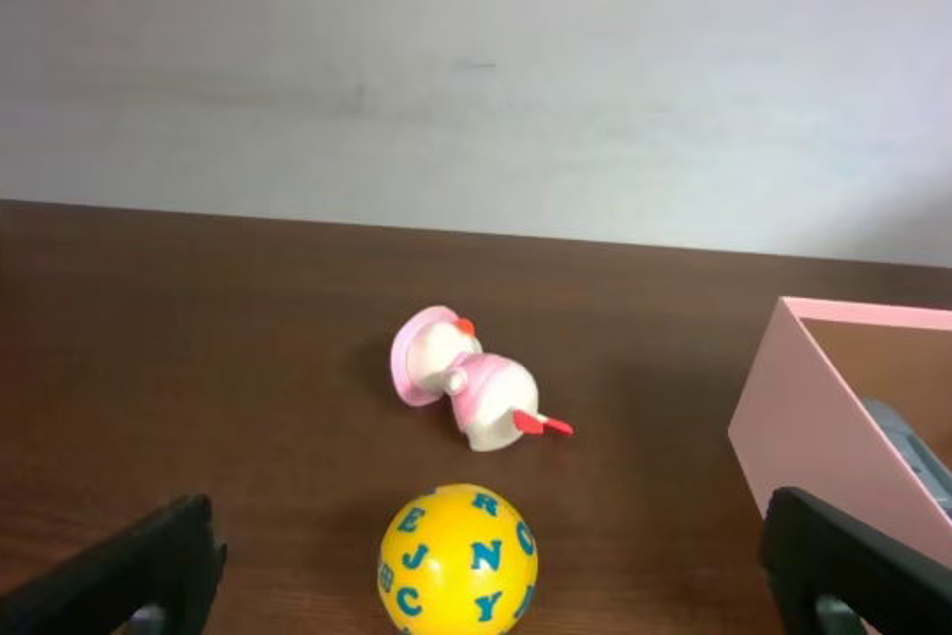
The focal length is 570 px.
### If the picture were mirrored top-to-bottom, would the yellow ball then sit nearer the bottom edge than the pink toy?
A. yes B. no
B

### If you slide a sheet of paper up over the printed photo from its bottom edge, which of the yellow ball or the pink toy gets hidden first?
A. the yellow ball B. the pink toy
A

